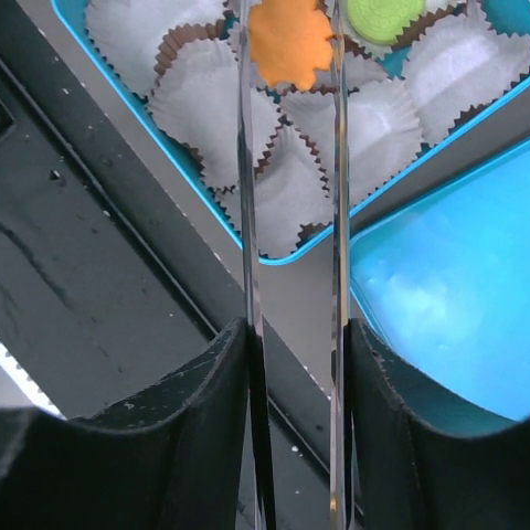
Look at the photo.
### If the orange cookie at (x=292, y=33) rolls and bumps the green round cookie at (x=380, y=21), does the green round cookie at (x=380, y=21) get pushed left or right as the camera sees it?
right

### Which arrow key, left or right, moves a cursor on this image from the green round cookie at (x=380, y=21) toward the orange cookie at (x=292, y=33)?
left

